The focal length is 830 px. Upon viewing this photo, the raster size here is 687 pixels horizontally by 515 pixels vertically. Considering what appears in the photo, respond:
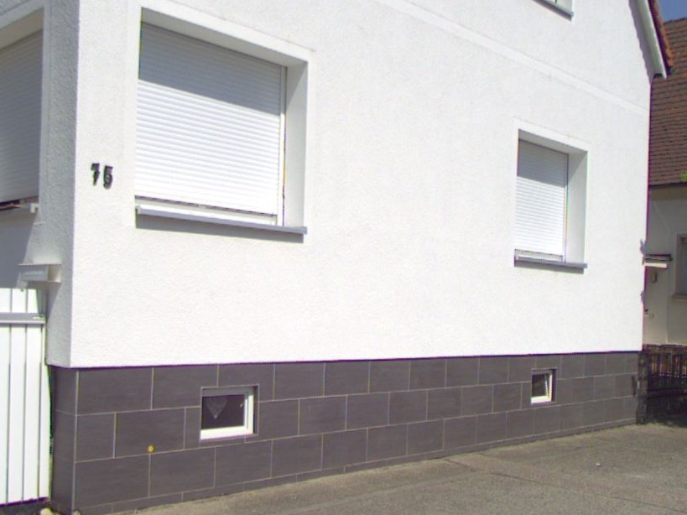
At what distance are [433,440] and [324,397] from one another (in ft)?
5.42

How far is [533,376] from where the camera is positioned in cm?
951

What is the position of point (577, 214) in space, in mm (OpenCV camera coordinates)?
(2823, -492, 10637)

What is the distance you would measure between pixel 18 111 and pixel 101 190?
1485 mm

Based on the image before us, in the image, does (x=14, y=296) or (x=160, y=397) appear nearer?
(x=14, y=296)

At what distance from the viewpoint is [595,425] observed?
10.6m

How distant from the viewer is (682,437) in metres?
10.5

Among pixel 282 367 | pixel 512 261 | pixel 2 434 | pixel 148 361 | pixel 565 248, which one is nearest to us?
pixel 2 434

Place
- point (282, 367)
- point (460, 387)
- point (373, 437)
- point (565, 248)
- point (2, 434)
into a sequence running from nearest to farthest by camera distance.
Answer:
1. point (2, 434)
2. point (282, 367)
3. point (373, 437)
4. point (460, 387)
5. point (565, 248)

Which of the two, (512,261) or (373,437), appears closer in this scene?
(373,437)

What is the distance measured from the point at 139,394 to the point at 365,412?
2434 millimetres

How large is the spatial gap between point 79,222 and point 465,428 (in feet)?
15.6

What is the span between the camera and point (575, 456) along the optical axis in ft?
28.8

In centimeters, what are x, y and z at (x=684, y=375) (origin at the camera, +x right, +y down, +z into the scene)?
(518, 177, 1344)

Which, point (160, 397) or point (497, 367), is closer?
point (160, 397)

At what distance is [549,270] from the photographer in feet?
32.2

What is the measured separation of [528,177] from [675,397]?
16.0 ft

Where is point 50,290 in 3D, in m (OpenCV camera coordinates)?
(-1.96, 0.21, 5.39)

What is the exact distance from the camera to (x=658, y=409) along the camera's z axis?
12.3 m

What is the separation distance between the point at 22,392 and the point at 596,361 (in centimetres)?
758

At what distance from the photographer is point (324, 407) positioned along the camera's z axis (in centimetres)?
694

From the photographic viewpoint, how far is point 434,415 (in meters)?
8.09

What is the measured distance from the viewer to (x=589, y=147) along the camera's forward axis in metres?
10.6
